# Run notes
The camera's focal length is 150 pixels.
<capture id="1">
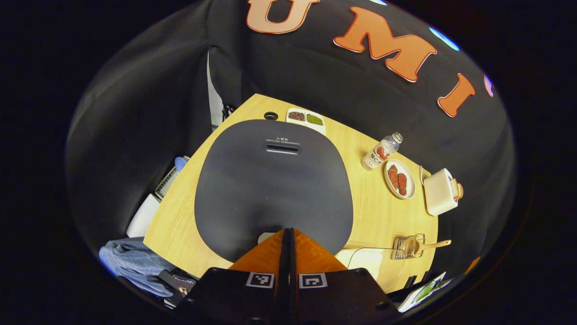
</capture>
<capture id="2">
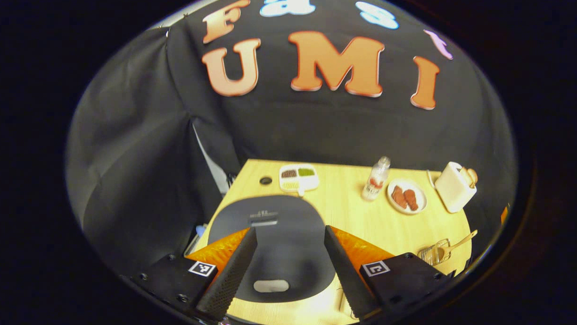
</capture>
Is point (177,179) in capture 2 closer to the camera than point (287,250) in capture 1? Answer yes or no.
no

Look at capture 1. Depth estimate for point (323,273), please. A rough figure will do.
approx. 0.06 metres

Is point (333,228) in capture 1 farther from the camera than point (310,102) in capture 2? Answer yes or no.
no

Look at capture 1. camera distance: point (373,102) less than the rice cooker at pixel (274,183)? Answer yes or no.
no

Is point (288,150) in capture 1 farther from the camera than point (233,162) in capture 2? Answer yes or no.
no

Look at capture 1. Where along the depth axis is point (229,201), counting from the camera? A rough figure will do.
approx. 0.17 metres

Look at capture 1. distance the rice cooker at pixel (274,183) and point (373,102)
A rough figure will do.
approx. 0.63 metres

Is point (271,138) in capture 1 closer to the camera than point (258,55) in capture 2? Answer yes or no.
yes

